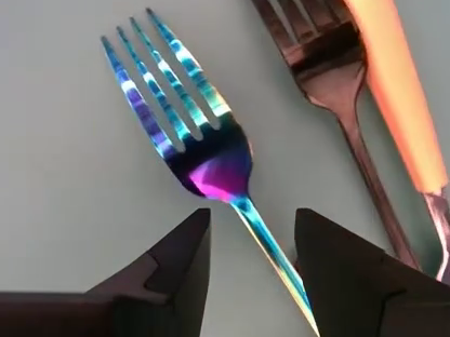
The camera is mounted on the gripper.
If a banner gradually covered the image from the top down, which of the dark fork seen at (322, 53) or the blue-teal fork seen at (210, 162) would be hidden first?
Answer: The dark fork
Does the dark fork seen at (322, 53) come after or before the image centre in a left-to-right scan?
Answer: After
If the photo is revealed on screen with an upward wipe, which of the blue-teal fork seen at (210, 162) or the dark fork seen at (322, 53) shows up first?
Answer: The blue-teal fork
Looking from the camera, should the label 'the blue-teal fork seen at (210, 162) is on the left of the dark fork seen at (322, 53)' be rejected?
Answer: No
